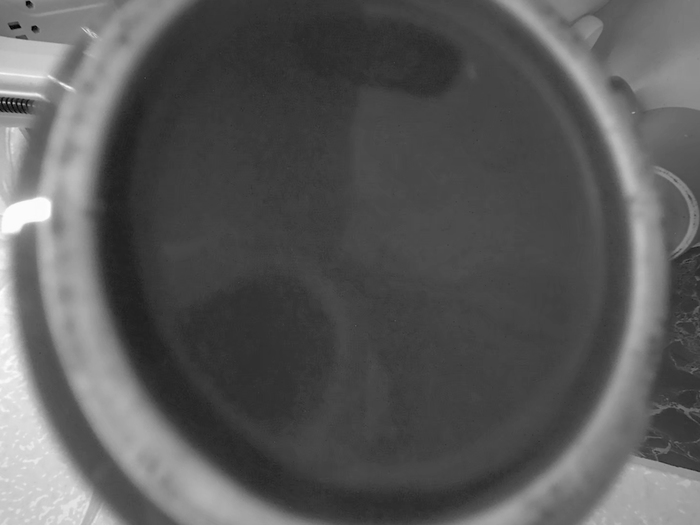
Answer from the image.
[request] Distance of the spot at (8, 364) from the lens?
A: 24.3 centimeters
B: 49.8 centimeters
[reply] B
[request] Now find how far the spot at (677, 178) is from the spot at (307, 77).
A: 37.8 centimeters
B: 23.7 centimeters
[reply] B
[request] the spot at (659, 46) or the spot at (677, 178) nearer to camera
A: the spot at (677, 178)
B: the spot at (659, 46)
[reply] A
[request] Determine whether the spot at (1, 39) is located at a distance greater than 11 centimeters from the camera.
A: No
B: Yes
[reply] B
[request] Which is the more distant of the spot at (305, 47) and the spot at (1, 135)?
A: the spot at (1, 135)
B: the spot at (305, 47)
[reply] A
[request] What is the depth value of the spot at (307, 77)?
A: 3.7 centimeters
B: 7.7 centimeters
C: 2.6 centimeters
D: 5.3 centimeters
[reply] D
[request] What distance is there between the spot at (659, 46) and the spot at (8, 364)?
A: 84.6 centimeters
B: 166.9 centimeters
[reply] A
